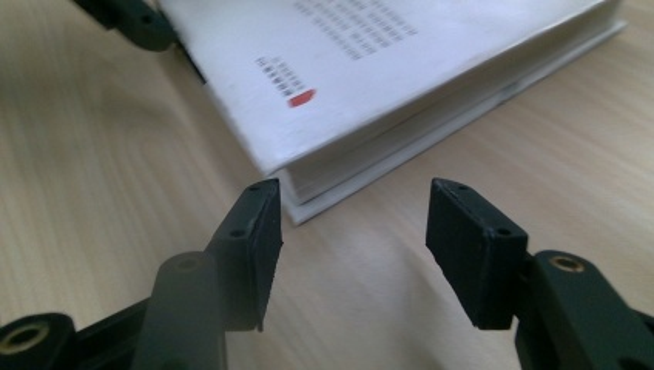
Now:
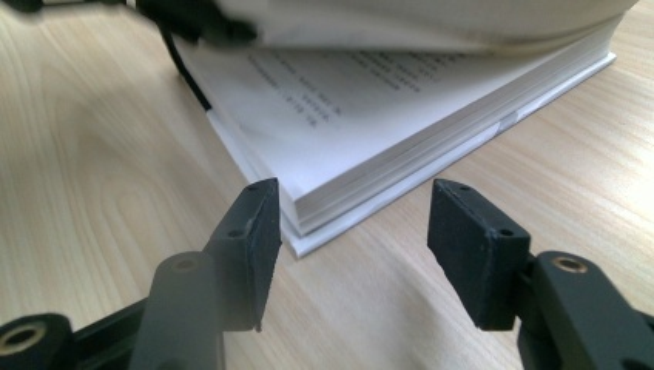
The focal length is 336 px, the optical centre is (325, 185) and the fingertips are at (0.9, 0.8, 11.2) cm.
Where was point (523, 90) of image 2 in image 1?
[526, 58]
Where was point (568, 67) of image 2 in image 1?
[575, 34]
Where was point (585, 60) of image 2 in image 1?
[593, 28]
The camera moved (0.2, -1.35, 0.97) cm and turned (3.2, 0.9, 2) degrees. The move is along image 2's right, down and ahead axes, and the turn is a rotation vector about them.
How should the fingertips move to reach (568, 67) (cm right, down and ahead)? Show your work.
Match in image 1: (575, 34)
Lens distortion: small
Corrected for the turn = (575, 34) rotated by (-3.2, -0.9, -2) degrees = (556, 49)
Parallax in y = 49 − 67 = -18 px
Pixels from centre = 49 − 185 = -136 px
Depth = (focal length × move down − pixels from centre × move ahead) / parallax = (336 × (-1.35) − (-136) × 0.97) / (-18) = (-453.6 − (-131.92)) / (-18) = -321.68 / (-18) = 17.9 cm
Right of the camera ≈ 13.1 cm
Down from the camera ≈ -6.4 cm
Offset = (right, down, depth) − fingertips = (13.1, -6.4, 17.9) − (0.9, 0.8, 11.2) = (12.2, -7.2, 6.7) cm
Would closing now pinch that exact spot? no
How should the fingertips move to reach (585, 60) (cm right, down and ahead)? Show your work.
Match in image 1: (593, 28)
Lens distortion: small
Corrected for the turn = (593, 28) rotated by (-3.2, -0.9, -2) degrees = (573, 43)
Parallax in y = 43 − 60 = -17 px
Pixels from centre = 43 − 185 = -142 px
Depth = (focal length × move down − pixels from centre × move ahead) / parallax = (336 × (-1.35) − (-142) × 0.97) / (-17) = (-453.6 − (-137.74)) / (-17) = -315.86 / (-17) = 18.6 cm
Right of the camera ≈ 14.6 cm
Down from the camera ≈ -7.0 cm
Offset = (right, down, depth) − fingertips = (14.6, -7.0, 18.6) − (0.9, 0.8, 11.2) = (13.7, -7.8, 7.4) cm
Would closing now pinch that exact spot? no
